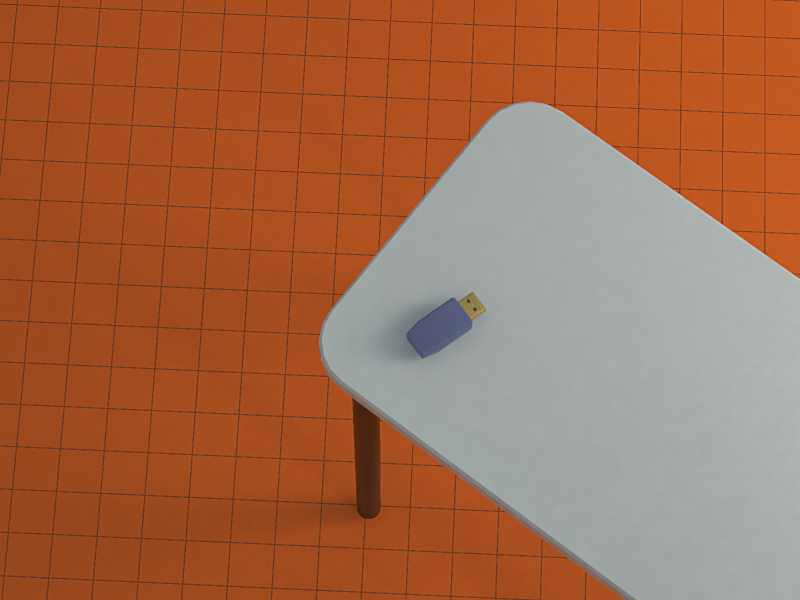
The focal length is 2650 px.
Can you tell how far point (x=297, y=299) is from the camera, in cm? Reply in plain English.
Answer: Depth: 114.0 centimeters.
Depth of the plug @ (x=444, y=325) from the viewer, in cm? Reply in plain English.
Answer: It's roughly 90.9 centimeters from the lens.
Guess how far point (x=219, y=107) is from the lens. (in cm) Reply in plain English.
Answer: The depth is 116.9 centimeters.
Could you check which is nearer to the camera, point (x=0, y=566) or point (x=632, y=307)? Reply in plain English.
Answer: Point (x=632, y=307), I think.
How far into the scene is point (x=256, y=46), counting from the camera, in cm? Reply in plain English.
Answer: Point (x=256, y=46) sits about 117.9 centimeters away.
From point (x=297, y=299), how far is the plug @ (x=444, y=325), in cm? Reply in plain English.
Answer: They're about 24.0 centimeters apart.
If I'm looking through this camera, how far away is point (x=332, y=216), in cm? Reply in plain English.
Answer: Maybe 115.3 centimeters.
